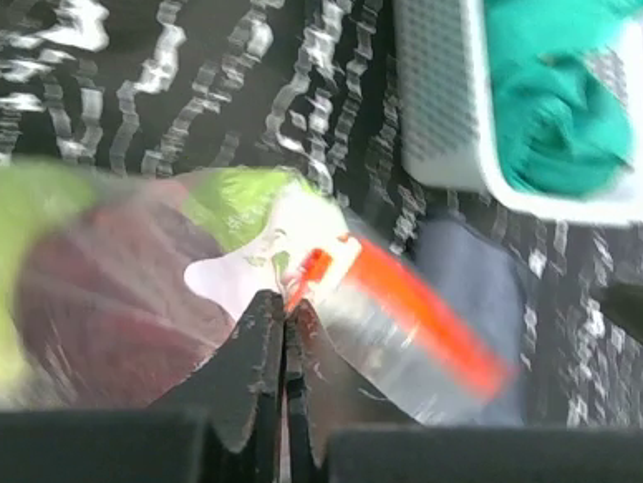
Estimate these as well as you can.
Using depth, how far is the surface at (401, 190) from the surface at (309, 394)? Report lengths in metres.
Estimated: 0.455 m.
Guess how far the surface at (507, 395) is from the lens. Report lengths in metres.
Around 0.566 m.
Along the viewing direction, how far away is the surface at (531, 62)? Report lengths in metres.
Estimated at 0.452 m.
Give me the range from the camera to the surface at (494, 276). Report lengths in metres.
0.568 m or so.
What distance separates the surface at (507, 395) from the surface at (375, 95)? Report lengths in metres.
Close to 0.280 m.
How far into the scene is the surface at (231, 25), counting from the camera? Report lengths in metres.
The depth is 0.438 m.
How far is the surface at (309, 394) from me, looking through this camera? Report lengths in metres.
Somewhere near 0.091 m.
